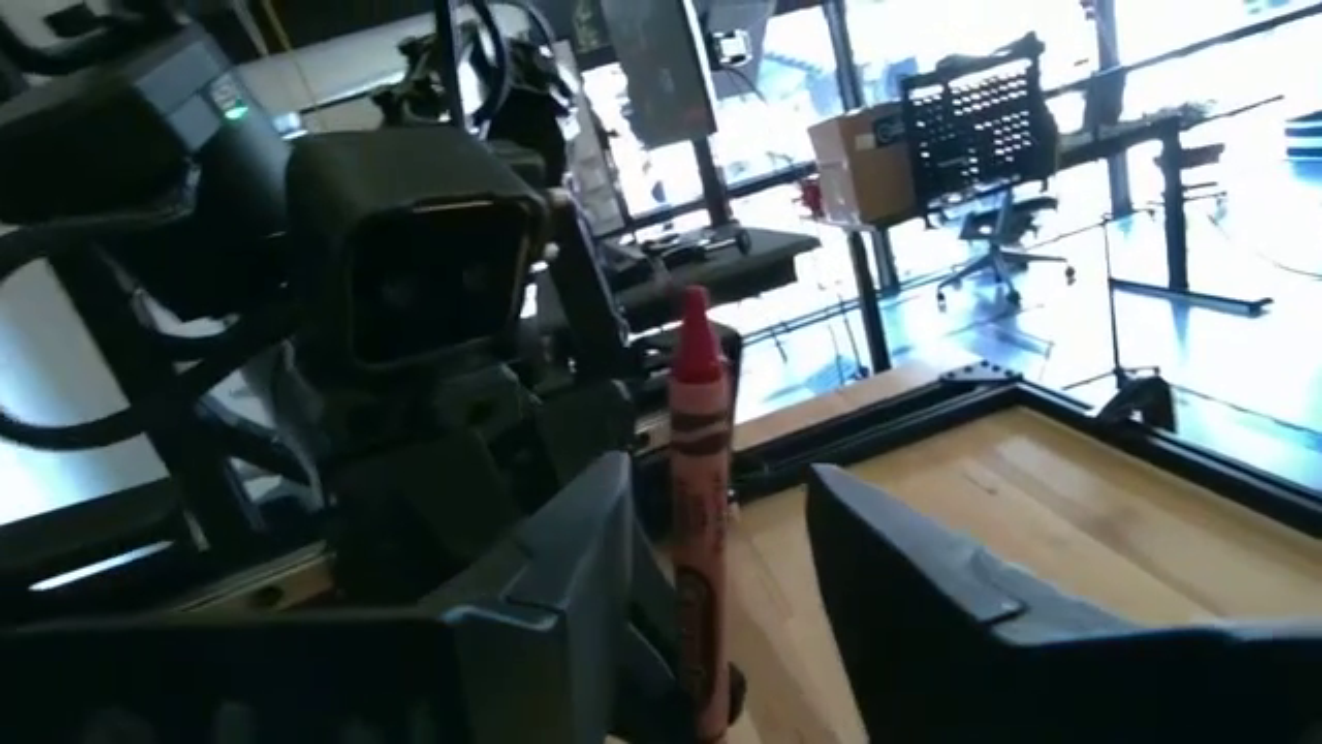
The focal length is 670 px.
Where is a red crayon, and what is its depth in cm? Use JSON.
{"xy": [699, 383], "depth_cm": 9.3}
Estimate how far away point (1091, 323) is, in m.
2.844
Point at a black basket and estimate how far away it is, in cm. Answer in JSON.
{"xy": [980, 125], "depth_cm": 217.9}
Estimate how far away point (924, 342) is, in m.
3.247
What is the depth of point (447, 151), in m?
0.158
